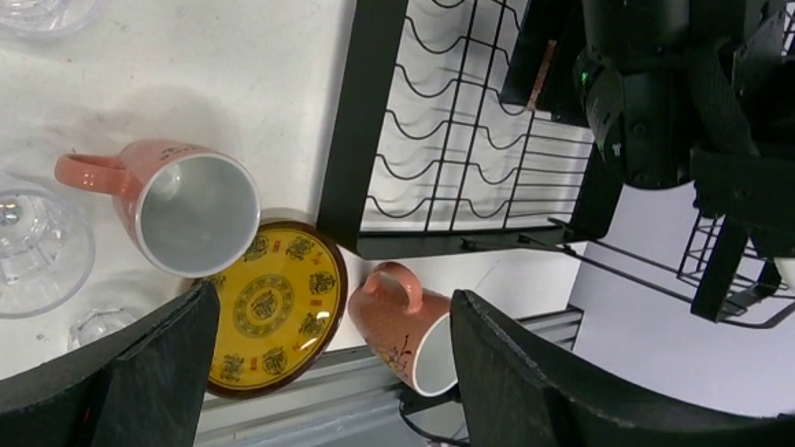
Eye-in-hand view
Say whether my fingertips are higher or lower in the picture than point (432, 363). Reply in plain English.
The fingertips are higher in the picture.
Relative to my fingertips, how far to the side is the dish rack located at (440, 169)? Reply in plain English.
Taken left-right from the claw, the dish rack located at (440, 169) is located 8.0 cm to the right.
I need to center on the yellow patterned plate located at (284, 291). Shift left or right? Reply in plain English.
To line up with the yellow patterned plate located at (284, 291), the gripper must shift left.
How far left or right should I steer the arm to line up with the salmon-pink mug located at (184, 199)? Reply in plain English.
I need to move sideways to line up with the salmon-pink mug located at (184, 199), and the move is 9.8 cm to the left.
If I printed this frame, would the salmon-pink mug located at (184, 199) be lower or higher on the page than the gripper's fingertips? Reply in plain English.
The salmon-pink mug located at (184, 199) is higher in the frame.
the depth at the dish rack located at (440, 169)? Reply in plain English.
From where the picture was taken, the dish rack located at (440, 169) is about 48.7 cm away.
